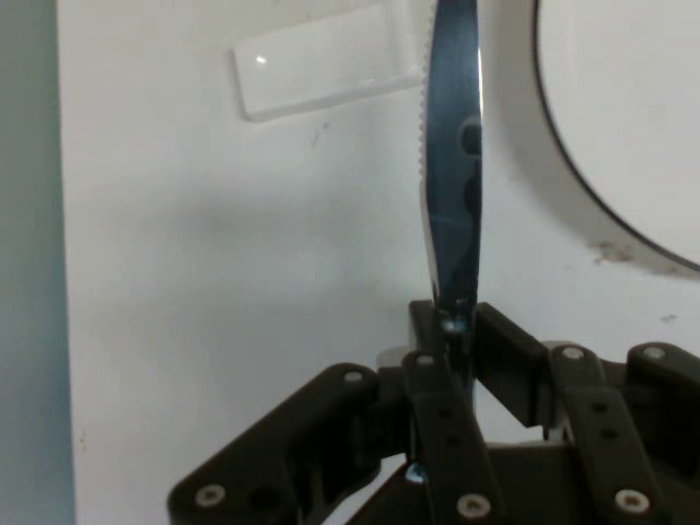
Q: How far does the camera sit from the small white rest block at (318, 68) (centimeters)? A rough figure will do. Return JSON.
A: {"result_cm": 26}
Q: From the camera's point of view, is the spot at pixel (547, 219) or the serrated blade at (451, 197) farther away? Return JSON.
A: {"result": "spot at pixel (547, 219)"}
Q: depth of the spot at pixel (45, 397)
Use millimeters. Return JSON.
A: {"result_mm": 338}
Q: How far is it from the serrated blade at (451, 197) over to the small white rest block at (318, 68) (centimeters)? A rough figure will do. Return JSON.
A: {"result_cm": 11}
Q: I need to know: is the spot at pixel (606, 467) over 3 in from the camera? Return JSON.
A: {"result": true}
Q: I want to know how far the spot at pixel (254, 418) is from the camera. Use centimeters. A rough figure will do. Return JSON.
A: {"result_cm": 30}
